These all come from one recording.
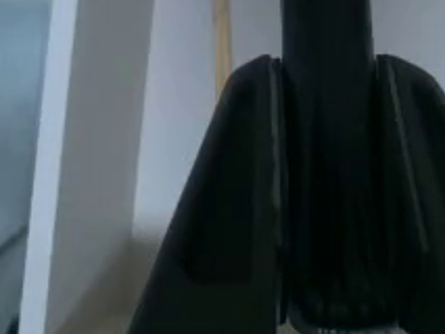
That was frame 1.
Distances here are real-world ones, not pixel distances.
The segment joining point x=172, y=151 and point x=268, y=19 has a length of 0.140 meters.
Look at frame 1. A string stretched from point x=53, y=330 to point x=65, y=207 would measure 0.084 meters.
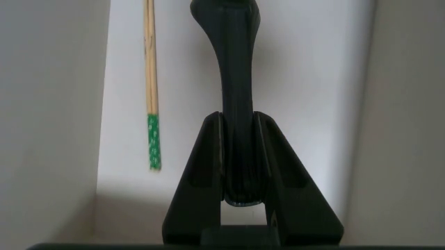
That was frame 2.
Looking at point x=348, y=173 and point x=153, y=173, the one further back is point x=153, y=173.
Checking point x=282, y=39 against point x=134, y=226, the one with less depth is point x=282, y=39.
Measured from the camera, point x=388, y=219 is 0.201 meters away.
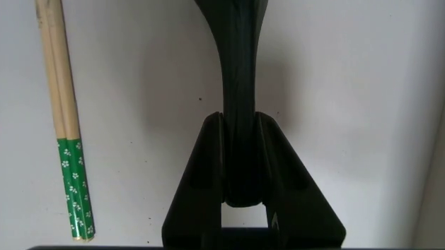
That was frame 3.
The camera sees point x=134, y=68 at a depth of 0.164 meters.
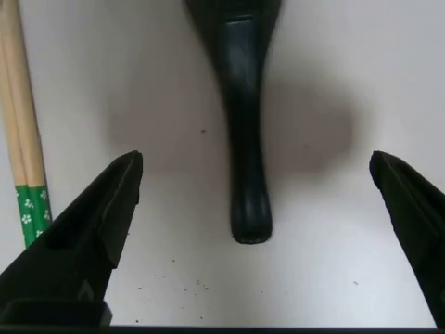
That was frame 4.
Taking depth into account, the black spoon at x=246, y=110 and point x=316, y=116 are 0.037 meters apart.
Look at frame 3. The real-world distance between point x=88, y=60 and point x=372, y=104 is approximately 0.204 meters.
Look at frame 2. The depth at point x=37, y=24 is 0.206 meters.
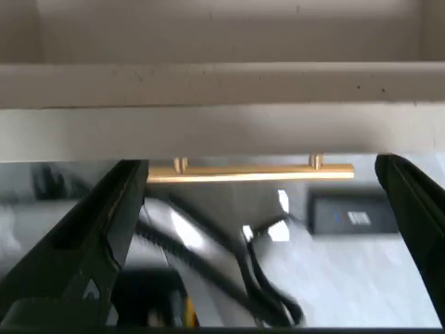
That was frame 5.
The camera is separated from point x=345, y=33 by 0.253 meters.
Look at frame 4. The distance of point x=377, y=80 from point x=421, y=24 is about 0.033 meters.
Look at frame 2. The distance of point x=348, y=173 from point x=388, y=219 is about 0.075 meters.
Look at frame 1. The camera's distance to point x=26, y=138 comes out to 1.102 meters.
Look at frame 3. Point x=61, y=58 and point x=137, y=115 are 0.063 meters apart.
